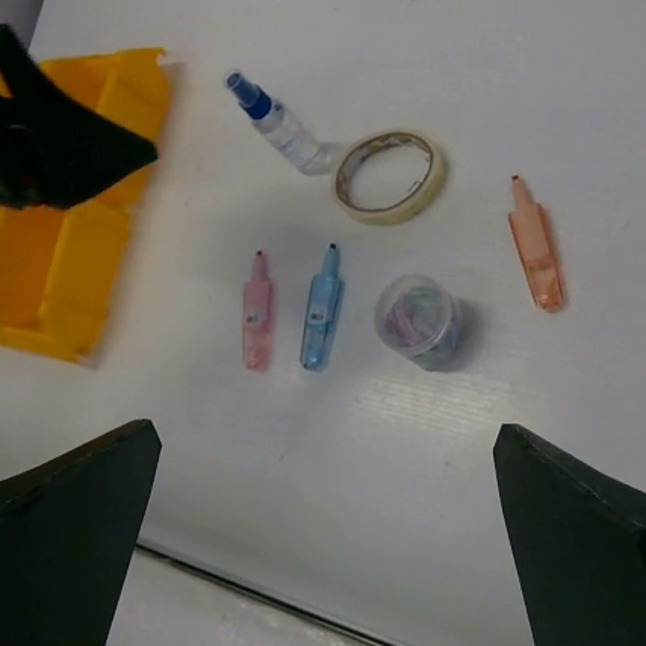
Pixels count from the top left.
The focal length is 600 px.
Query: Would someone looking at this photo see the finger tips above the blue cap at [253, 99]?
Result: no
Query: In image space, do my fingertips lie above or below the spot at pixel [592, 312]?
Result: below
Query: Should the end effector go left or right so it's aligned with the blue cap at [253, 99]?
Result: left
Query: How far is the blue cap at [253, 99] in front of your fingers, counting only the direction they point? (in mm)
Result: 375
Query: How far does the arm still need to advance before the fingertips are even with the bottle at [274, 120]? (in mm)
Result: 382
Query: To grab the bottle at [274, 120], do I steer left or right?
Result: left
